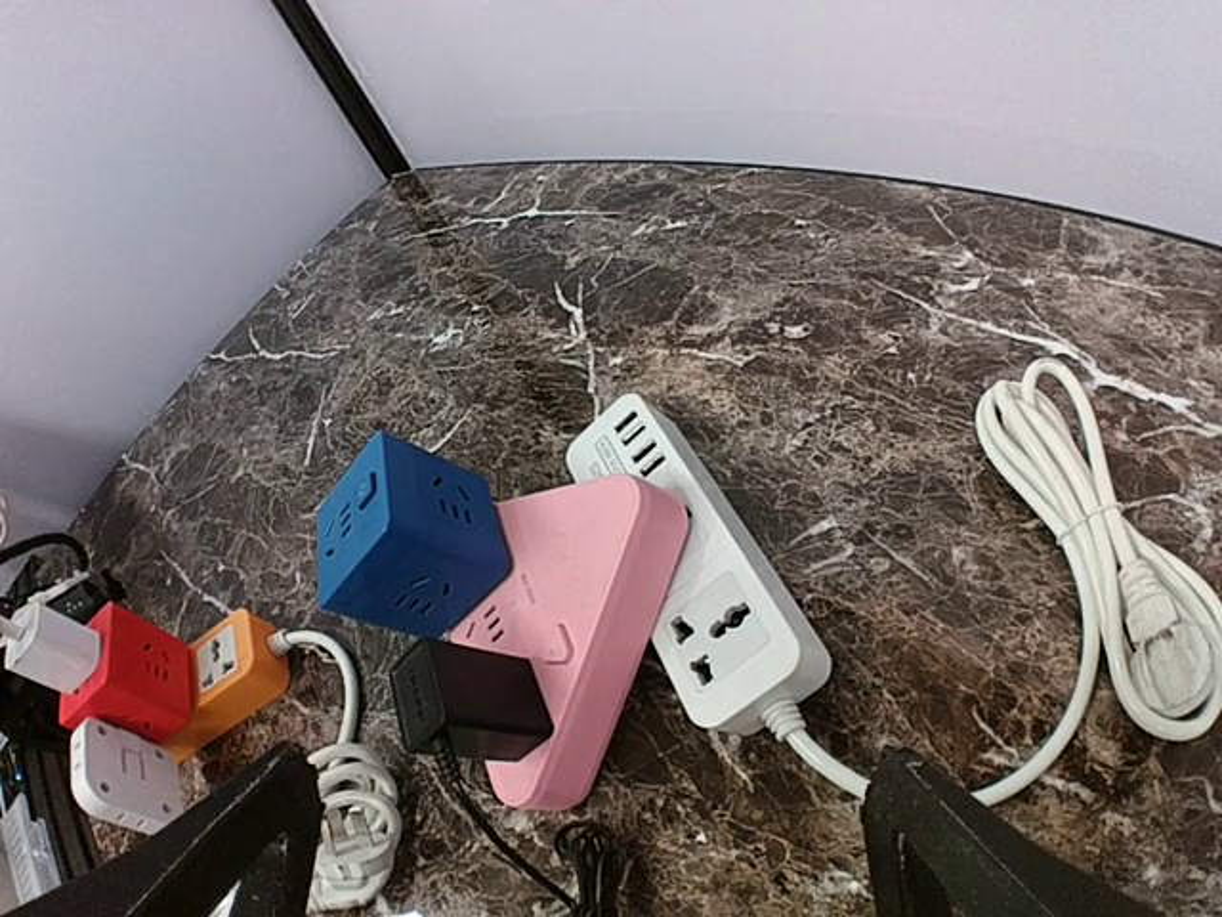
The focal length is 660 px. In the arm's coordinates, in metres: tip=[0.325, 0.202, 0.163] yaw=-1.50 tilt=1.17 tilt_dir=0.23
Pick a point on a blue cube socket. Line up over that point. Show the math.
Blue cube socket: pixel (413, 549)
Spot straight below the gripper: (746, 859)
Error right in the image ≈ -0.100 m
Error up in the image ≈ 0.107 m
Image right, in the arm's axes = (cos(yaw), sin(yaw)) = (cos(-1.50), sin(-1.50)) = (0.071, -0.997)
Image up, in the arm's axes = (-sin(yaw), cos(yaw)) = (0.997, 0.071)
Move = error right × image right + error up × image up = -0.100 × (0.071, -0.997) + 0.107 × (0.997, 0.071) = (0.100, 0.107) m
Target = tip + move = (0.325, 0.202) + (0.100, 0.107) = (0.425, 0.309) m
Length of the move = √(0.100² + 0.107²) = 0.146 m
Lined up before the move (within 0.02 m)? 0.146 ≥ 0.02, so no
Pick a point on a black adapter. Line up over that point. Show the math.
Black adapter: pixel (472, 698)
Spot straight below the gripper: (746, 859)
Error right in the image ≈ -0.075 m
Error up in the image ≈ 0.050 m
Image right, in the arm's axes = (cos(yaw), sin(yaw)) = (cos(-1.50), sin(-1.50)) = (0.071, -0.997)
Image up, in the arm's axes = (-sin(yaw), cos(yaw)) = (0.997, 0.071)
Move = error right × image right + error up × image up = -0.075 × (0.071, -0.997) + 0.050 × (0.997, 0.071) = (0.045, 0.078) m
Target = tip + move = (0.325, 0.202) + (0.045, 0.078) = (0.370, 0.280) m
Length of the move = √(0.045² + 0.078²) = 0.090 m
Lined up before the move (within 0.02 m)? 0.090 ≥ 0.02, so no
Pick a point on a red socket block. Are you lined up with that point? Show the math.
Red socket block: pixel (138, 688)
Spot straight below the gripper: (746, 859)
Error right in the image ≈ -0.285 m
Error up in the image ≈ 0.061 m
Image right, in the arm's axes = (cos(yaw), sin(yaw)) = (cos(-1.50), sin(-1.50)) = (0.071, -0.997)
Image up, in the arm's axes = (-sin(yaw), cos(yaw)) = (0.997, 0.071)
Move = error right × image right + error up × image up = -0.285 × (0.071, -0.997) + 0.061 × (0.997, 0.071) = (0.041, 0.288) m
Target = tip + move = (0.325, 0.202) + (0.041, 0.288) = (0.366, 0.490) m
Length of the move = √(0.041² + 0.288²) = 0.291 m
Lined up (within 0.02 m)? 0.291 ≥ 0.02, so no
